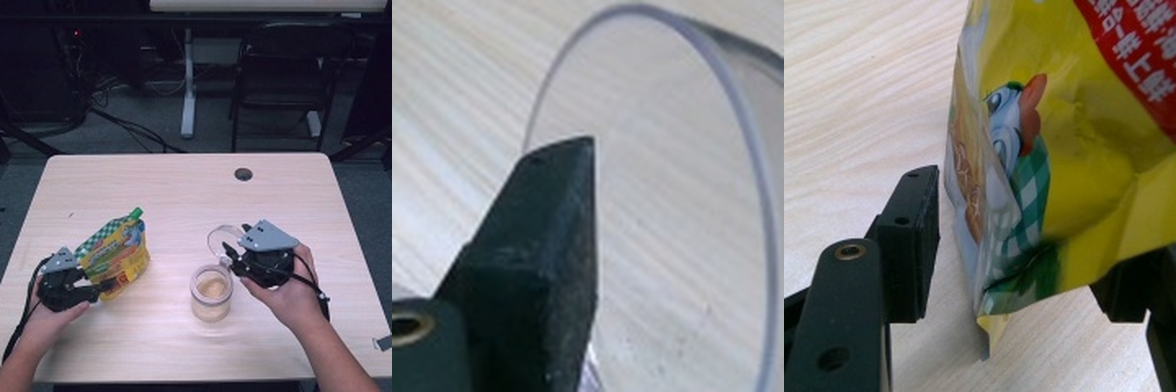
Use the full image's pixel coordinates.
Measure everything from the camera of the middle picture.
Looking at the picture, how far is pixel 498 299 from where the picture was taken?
0.073 m

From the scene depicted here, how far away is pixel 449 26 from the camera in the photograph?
0.363 m

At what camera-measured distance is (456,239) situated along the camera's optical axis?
11.53 inches

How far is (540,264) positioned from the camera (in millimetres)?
74

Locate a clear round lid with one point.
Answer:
(716, 257)

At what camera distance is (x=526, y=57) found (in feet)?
1.180

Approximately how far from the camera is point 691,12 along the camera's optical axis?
1.332 ft

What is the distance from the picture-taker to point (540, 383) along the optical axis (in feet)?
0.248

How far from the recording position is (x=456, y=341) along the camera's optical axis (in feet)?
0.224

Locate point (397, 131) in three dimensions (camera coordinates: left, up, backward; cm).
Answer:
(7.6, 2.7, -32.0)
